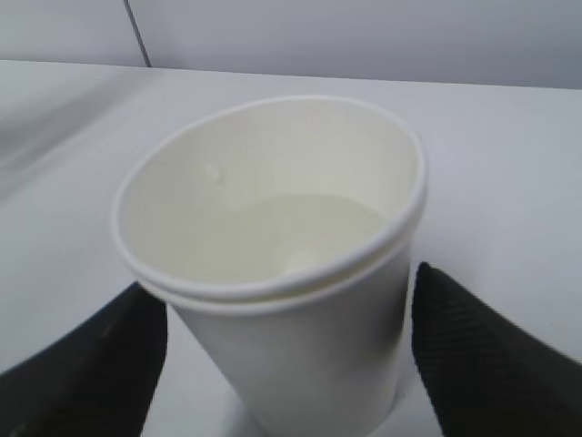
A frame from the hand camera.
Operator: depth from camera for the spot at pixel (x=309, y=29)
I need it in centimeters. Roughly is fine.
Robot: 37
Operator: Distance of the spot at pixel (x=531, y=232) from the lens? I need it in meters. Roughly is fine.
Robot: 0.19
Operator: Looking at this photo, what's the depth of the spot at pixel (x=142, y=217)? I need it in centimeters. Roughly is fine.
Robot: 11
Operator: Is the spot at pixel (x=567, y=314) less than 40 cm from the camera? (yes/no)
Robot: Yes.
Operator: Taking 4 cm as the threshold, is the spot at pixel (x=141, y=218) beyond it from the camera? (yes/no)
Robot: Yes.
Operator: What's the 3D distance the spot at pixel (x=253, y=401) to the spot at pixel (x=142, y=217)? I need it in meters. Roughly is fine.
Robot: 0.06
